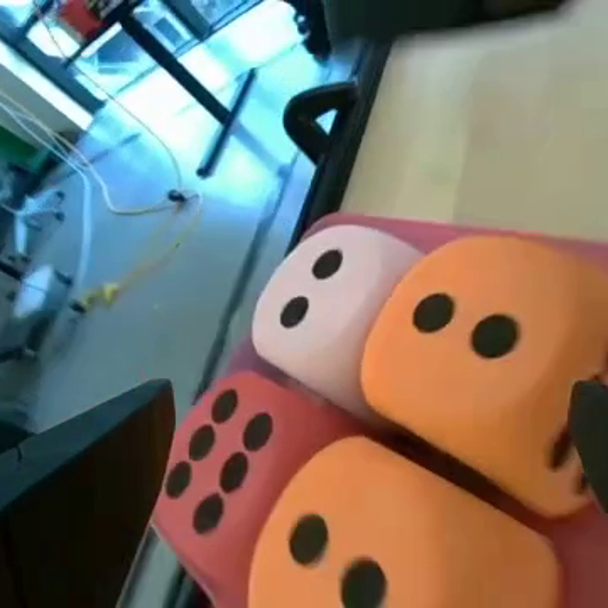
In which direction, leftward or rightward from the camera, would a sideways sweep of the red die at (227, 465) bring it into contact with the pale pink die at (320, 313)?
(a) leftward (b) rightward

b

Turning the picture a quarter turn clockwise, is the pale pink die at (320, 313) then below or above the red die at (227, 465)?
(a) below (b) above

a

